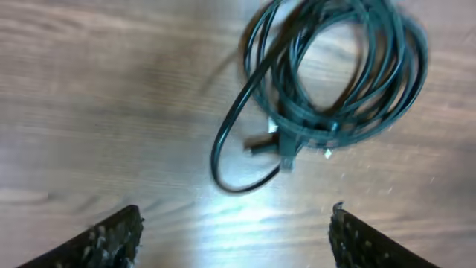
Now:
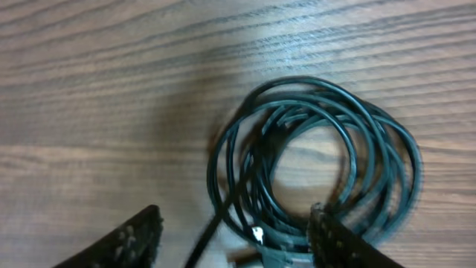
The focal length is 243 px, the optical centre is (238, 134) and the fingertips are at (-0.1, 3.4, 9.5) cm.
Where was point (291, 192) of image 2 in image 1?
[311, 85]
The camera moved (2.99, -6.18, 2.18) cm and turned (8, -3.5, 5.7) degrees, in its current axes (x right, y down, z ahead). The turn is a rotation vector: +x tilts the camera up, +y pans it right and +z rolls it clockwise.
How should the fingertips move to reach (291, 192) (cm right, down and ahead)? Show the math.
Match in image 1: (311, 85)
Lens distortion: small
Corrected for the turn = (311, 85) rotated by (-8, 3.5, -5.7) degrees = (322, 111)
Parallax in y = 111 - 192 = -81 px
Pixels from centre = 111 - 134 = -23 px
Depth = (focal length * move down - pixels from centre * move ahead) / parallax = (243 * (-6.18) - (-23) * 2.18) / (-81) = (-1501.74 - (-50.14)) / (-81) = -1451.6 / (-81) = 17.9 cm
Right of the camera = (x - centre x) * depth / focal length = (291 - 238) * 17.9 / 243 = 3.9 cm
Down from the camera = (y - centre y) * depth / focal length = (192 - 134) * 17.9 / 243 = 4.3 cm
From the fingertips = (right, down, depth) - fingertips = (3.9, 4.3, 17.9) - (-0.1, 3.4, 9.5) = (4.0, 0.9, 8.4) cm
Between the fingers? no
